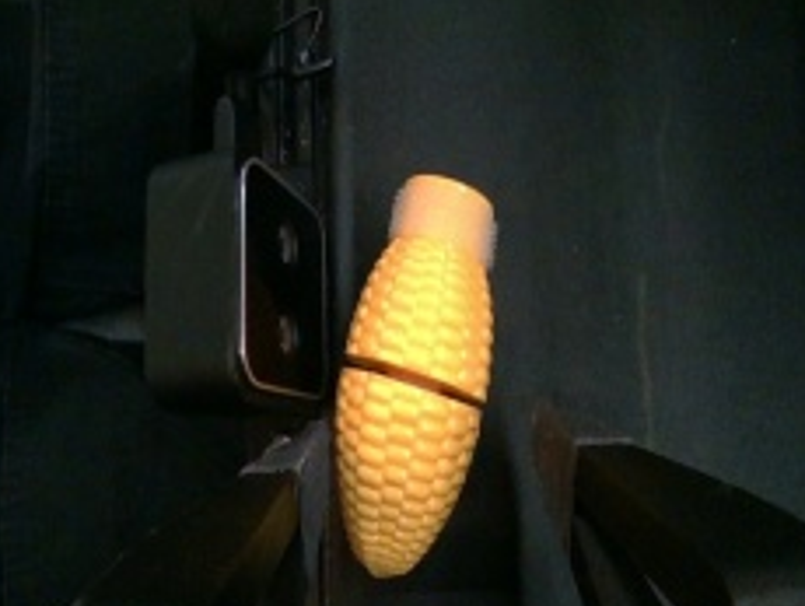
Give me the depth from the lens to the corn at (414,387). 13.4 cm.
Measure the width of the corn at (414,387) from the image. 3.7 cm.
